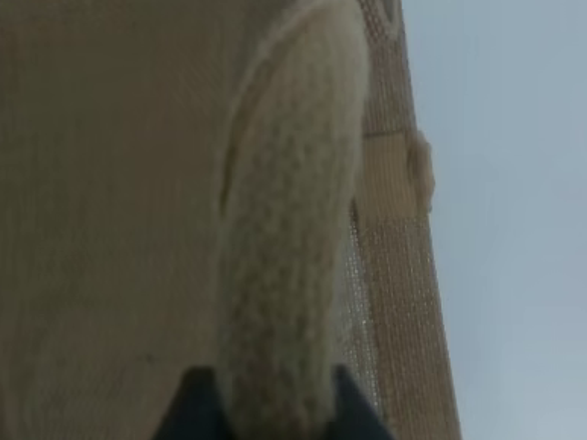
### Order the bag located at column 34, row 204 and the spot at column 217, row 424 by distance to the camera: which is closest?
spot at column 217, row 424

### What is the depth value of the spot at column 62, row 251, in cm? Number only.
40

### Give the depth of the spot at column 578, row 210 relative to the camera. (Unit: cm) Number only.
49

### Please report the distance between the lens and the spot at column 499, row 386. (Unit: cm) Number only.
46

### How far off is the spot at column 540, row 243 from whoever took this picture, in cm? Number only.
48

